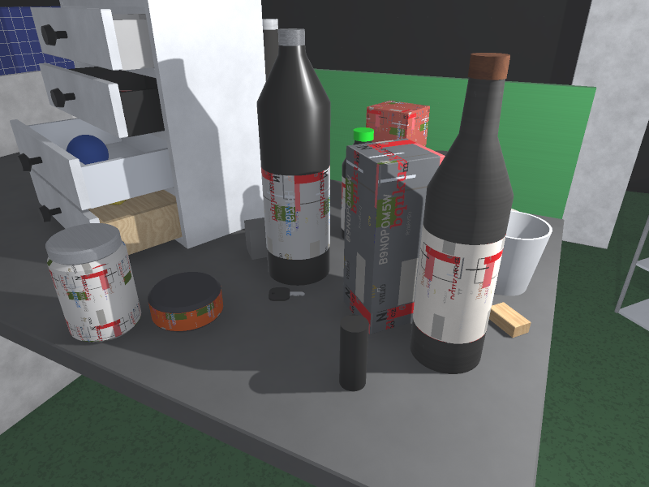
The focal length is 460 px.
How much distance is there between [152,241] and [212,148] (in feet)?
0.542

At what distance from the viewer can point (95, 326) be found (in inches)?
19.68

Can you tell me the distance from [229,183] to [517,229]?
0.430m

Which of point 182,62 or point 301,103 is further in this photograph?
point 182,62

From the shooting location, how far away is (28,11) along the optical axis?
4.527 feet

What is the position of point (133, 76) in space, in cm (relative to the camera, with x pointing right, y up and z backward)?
(-36.1, 31.5, -86.7)

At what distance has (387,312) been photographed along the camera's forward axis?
52.3 cm

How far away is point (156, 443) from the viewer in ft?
4.133

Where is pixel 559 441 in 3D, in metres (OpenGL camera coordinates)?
(0.645, -0.545, -1.262)

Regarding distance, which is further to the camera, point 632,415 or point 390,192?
point 632,415

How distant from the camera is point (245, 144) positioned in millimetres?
718

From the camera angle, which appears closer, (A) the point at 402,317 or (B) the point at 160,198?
(A) the point at 402,317

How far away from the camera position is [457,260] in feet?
1.349

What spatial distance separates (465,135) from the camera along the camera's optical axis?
386 millimetres

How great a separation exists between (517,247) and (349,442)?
0.309m

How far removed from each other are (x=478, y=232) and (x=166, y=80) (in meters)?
0.445

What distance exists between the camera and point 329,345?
0.511m

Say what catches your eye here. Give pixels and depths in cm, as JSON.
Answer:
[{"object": "ball", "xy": [88, 149], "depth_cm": 69.2}, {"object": "cylinder", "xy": [353, 352], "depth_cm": 42.8}, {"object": "key", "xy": [281, 294], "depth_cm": 59.5}, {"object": "can", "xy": [186, 302], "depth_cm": 52.4}]
